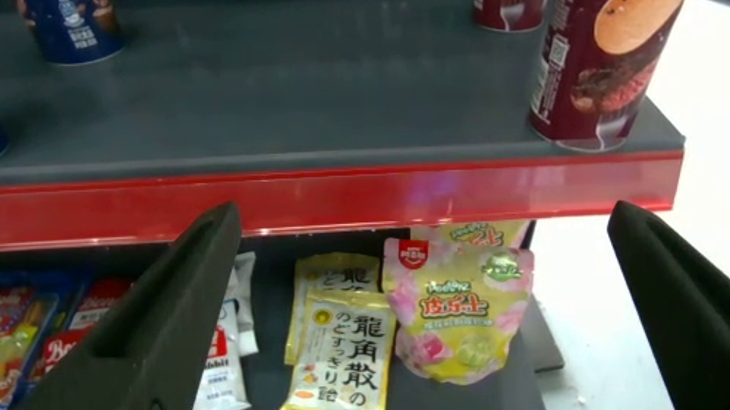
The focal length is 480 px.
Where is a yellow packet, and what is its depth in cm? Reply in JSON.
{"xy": [342, 356], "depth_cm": 66.9}
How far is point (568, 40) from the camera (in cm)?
27.5
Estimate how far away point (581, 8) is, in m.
0.260
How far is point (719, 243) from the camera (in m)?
1.518
